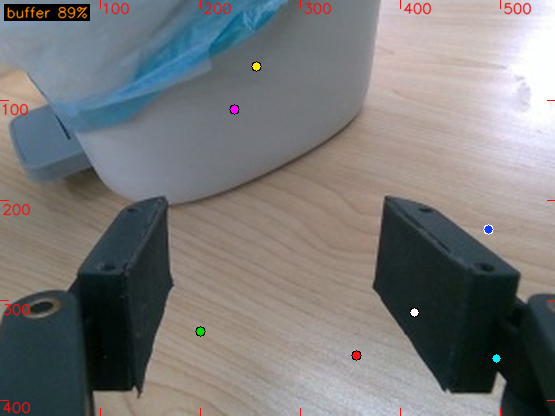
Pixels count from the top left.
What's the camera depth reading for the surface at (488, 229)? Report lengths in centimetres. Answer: 19.4
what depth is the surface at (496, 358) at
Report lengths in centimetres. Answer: 7.6
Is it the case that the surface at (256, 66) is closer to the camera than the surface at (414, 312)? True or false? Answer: false
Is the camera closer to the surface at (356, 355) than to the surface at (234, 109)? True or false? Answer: true
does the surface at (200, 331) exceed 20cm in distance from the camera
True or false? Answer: false
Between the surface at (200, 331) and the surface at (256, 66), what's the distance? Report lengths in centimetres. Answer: 11.3
